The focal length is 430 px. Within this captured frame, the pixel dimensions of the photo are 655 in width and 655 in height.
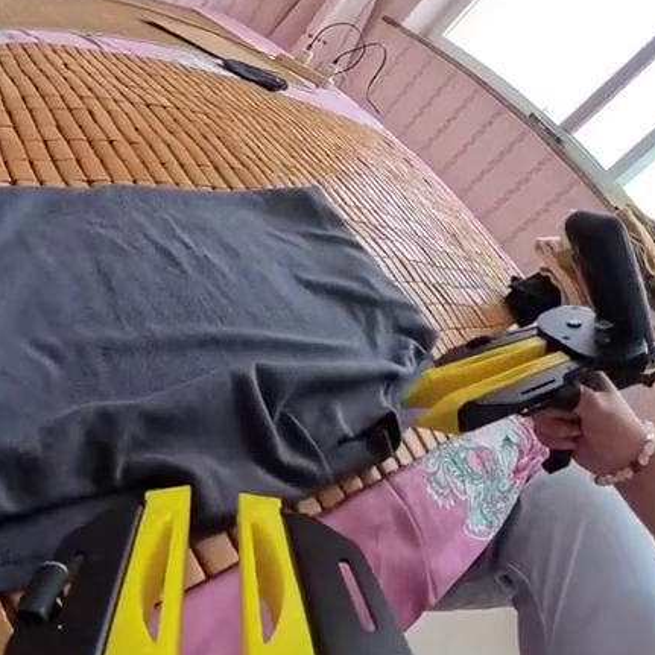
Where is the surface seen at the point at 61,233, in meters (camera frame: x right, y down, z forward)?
(-0.180, -0.080, 0.273)

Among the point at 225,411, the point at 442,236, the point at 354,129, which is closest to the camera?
the point at 225,411

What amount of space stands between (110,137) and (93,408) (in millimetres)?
350

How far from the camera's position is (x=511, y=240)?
1623 mm

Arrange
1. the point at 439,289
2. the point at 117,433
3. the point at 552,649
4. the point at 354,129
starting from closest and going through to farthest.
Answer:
the point at 117,433
the point at 552,649
the point at 439,289
the point at 354,129

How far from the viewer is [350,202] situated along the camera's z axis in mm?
649

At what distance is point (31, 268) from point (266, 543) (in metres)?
0.244

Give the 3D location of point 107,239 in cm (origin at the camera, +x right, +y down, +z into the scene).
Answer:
(-15.4, -7.4, 29.4)

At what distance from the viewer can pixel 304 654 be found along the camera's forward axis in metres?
0.061

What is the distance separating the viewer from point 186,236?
0.349m

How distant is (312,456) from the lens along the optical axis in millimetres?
259

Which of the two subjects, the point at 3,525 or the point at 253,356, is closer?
the point at 3,525

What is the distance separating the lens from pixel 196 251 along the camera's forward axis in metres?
0.342

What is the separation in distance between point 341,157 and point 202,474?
71.4 centimetres

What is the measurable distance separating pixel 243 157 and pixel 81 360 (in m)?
0.413

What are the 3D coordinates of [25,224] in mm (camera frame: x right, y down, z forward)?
(-201, -90, 259)

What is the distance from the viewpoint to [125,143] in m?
0.421

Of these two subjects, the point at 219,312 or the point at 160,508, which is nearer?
the point at 160,508

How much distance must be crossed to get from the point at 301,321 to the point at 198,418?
0.148 m

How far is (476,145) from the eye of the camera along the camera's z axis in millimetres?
1655

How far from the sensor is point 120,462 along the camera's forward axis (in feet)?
0.592

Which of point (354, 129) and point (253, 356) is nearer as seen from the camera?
point (253, 356)

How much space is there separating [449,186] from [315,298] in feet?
5.074
